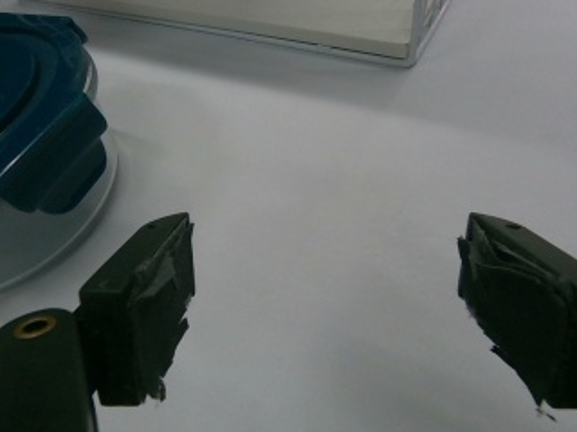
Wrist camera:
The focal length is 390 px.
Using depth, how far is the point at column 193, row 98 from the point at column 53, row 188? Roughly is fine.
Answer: About 12 centimeters, straight-line.
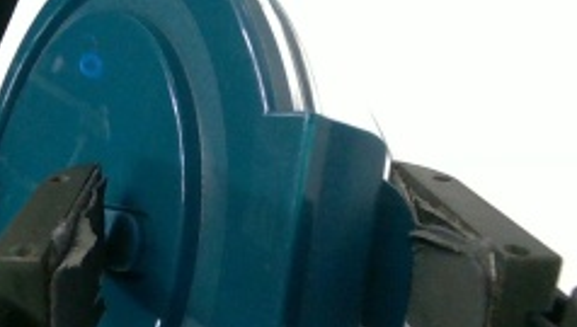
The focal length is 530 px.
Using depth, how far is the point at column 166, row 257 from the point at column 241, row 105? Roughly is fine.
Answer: About 3 centimeters, straight-line.
